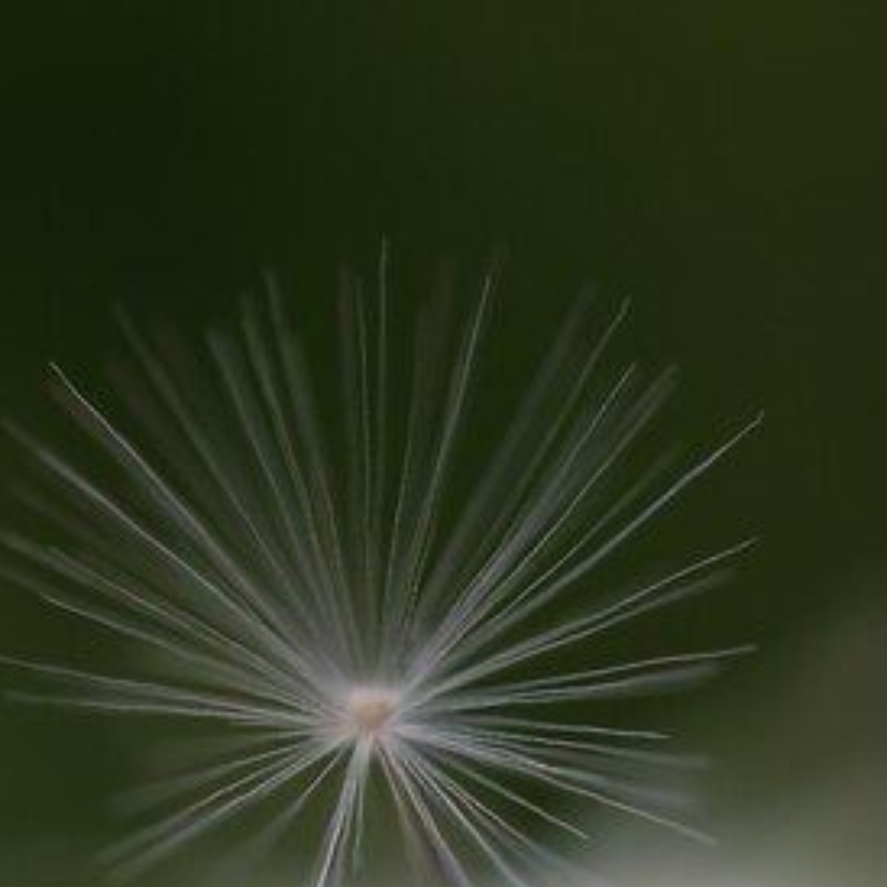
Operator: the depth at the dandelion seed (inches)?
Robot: 2.2 in
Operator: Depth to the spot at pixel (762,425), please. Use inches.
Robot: 2.6 in
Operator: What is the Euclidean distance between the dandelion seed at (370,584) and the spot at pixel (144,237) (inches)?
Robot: 0.6 in
